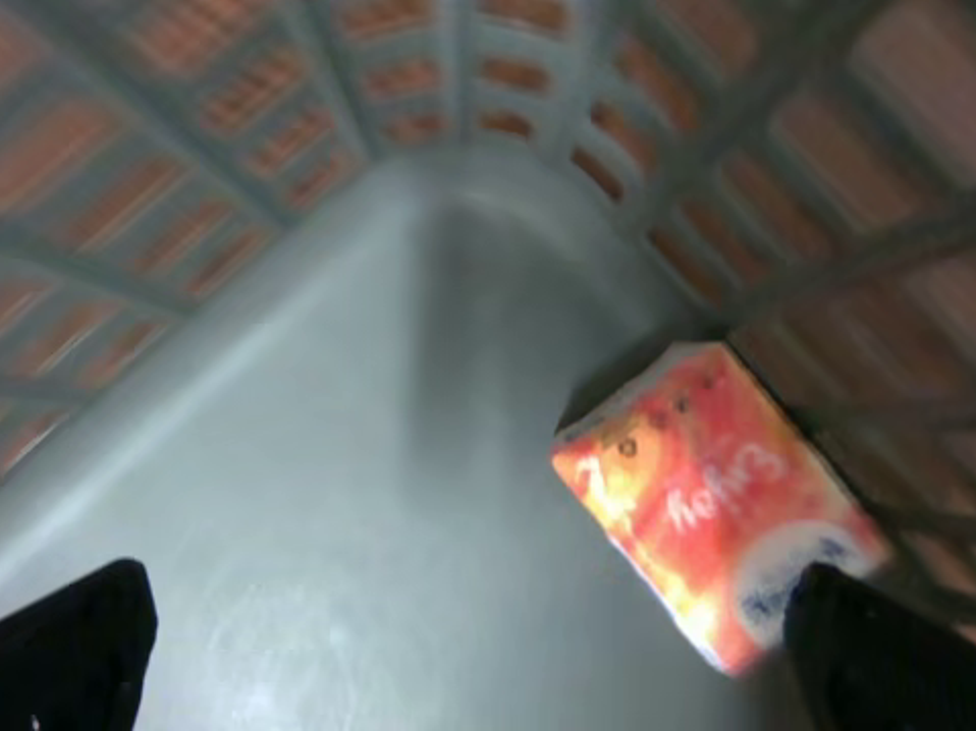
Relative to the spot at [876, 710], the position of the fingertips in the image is higher.
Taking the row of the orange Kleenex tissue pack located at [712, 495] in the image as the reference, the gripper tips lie below it.
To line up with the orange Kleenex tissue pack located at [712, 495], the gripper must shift right.
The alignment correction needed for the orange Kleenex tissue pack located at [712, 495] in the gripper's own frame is 65mm right and 33mm down.
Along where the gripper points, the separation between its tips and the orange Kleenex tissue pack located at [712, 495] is 68mm.
